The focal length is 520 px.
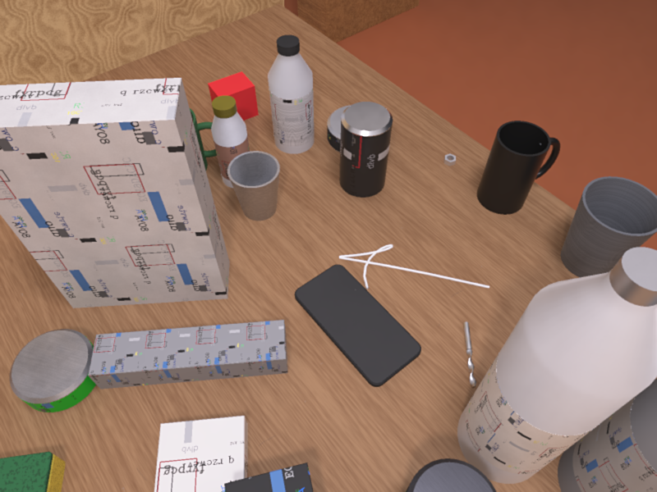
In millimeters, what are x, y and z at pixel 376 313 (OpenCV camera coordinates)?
(57, 80, 614)

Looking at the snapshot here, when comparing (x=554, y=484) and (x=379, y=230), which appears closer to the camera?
(x=554, y=484)

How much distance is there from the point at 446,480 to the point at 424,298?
0.259m

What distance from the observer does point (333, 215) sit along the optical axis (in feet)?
2.353

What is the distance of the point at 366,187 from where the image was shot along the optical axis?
2.342 ft

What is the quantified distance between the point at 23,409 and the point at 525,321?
1.693ft

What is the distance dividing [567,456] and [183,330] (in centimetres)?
41.1

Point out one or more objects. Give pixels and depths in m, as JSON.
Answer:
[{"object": "phone", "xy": [358, 325], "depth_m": 0.605}, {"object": "bottle", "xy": [564, 369], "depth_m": 0.328}, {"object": "can", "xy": [365, 148], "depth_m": 0.657}, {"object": "mug", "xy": [514, 168], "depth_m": 0.650}]

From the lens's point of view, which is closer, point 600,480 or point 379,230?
point 600,480

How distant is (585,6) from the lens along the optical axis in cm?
225.6

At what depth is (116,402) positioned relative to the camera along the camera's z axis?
0.558 metres

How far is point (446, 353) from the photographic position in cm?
59.3

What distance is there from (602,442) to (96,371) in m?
0.483

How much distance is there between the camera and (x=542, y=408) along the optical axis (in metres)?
0.366

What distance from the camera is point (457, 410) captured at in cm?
55.3

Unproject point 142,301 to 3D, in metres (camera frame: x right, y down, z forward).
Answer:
(-0.225, 0.067, 0.626)

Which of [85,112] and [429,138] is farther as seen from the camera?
[429,138]

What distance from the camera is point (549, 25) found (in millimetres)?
2164
